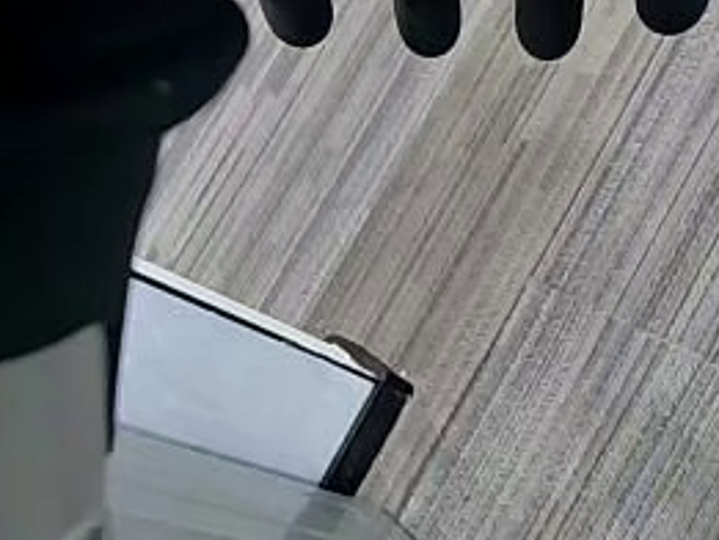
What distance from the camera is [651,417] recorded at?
27.03 inches

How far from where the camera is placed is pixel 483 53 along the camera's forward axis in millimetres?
1030

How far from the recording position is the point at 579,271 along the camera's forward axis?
798 mm

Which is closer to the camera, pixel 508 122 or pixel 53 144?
pixel 53 144

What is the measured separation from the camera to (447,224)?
954 mm

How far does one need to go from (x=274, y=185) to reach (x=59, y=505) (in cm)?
117.3

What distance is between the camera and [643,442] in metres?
0.683

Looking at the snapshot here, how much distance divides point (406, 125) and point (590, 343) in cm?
43.3

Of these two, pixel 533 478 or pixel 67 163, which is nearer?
pixel 67 163

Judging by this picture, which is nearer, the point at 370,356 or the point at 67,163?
the point at 67,163

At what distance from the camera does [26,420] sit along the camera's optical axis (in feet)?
0.226

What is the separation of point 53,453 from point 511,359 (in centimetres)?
76.3

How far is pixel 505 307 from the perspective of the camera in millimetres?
843

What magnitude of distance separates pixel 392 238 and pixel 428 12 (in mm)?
826

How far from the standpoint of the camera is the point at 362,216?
3.498ft

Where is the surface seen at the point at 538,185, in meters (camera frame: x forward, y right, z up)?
(0.879, 0.185, 0.088)

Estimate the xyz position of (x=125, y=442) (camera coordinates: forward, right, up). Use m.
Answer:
(0.729, -0.184, -0.137)

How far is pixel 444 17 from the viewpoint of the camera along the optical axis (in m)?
0.187

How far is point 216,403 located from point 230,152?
2.082 feet

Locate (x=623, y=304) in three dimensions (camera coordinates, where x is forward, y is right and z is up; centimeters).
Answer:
(74.9, 23.5, -3.0)

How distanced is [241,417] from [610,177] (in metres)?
0.414
